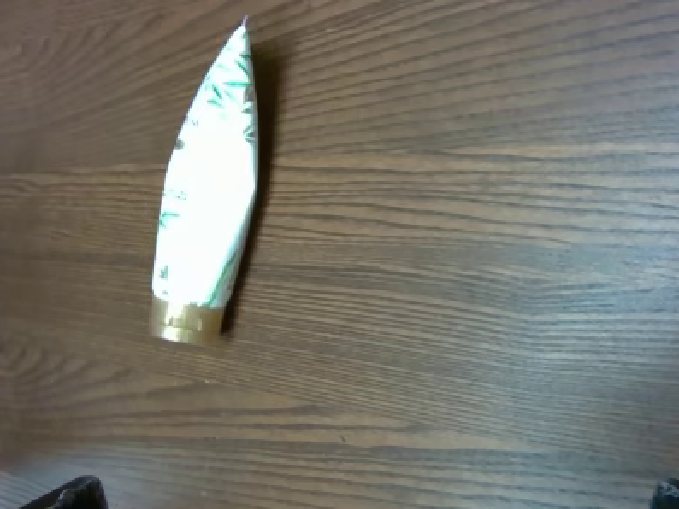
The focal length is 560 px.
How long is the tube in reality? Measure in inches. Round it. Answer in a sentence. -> Taking its longest dimension, the tube measures about 8 in.
